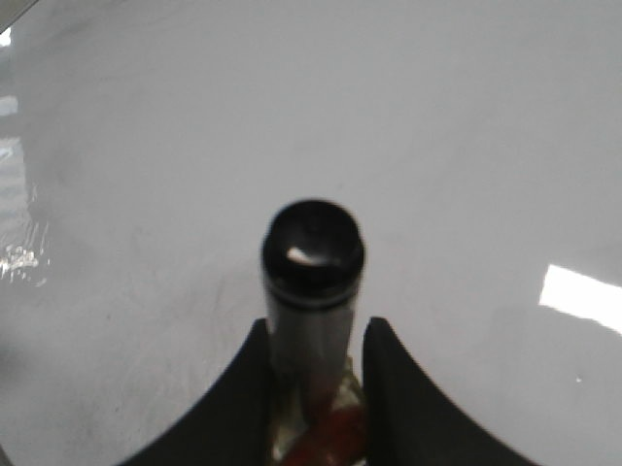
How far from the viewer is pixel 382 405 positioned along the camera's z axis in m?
0.076

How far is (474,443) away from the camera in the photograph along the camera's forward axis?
0.064 metres

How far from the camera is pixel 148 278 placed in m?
0.335

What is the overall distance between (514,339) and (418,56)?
22.0 cm

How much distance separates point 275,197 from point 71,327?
168 millimetres

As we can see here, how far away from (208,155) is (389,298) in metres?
0.198

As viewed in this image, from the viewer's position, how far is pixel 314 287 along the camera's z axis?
2.85 inches

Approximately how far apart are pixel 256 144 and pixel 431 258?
0.172 m

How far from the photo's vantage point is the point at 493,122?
303 millimetres

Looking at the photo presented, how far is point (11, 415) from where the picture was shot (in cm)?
31.0

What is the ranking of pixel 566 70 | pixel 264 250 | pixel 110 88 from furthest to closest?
pixel 110 88 → pixel 566 70 → pixel 264 250

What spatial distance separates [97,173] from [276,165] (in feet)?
0.585

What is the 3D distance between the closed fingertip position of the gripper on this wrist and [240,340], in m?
0.176

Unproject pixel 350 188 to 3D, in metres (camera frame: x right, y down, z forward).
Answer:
(0.024, -0.023, 0.315)

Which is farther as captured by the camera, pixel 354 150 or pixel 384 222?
pixel 354 150

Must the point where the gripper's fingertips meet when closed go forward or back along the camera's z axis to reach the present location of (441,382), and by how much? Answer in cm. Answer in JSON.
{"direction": "forward", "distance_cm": 11.5}

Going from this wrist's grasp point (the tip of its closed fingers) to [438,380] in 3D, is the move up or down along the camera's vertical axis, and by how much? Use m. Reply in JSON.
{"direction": "down", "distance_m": 0.045}

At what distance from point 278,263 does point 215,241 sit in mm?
268

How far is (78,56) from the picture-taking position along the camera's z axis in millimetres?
560

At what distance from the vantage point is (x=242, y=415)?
75 mm

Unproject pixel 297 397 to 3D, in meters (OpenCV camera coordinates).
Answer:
(-0.003, 0.036, 0.097)

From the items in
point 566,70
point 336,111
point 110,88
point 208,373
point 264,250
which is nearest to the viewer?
point 264,250

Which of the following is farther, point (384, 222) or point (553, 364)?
point (384, 222)

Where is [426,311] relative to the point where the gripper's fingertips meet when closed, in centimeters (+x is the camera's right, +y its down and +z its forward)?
(5.9, 1.5, 13.7)

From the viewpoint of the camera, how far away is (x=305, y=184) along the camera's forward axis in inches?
13.04

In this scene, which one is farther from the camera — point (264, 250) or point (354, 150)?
point (354, 150)

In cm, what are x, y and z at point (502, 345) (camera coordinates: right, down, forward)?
(9.1, 5.9, 23.2)
